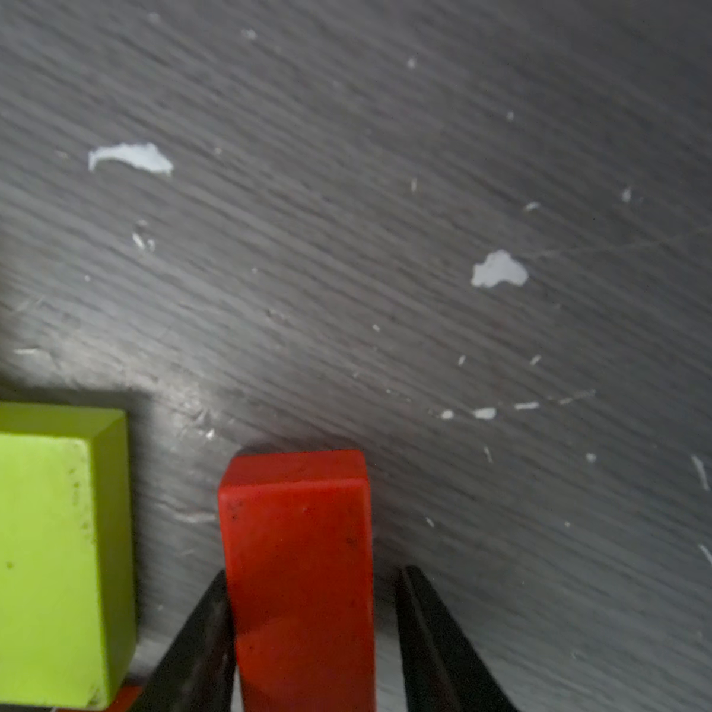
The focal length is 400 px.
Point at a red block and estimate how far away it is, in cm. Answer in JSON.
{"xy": [292, 500], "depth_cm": 7.1}
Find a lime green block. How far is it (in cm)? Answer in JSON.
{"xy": [35, 463], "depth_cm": 7.4}
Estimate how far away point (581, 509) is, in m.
0.088
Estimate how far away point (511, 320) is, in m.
0.079
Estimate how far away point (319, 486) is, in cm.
7.1
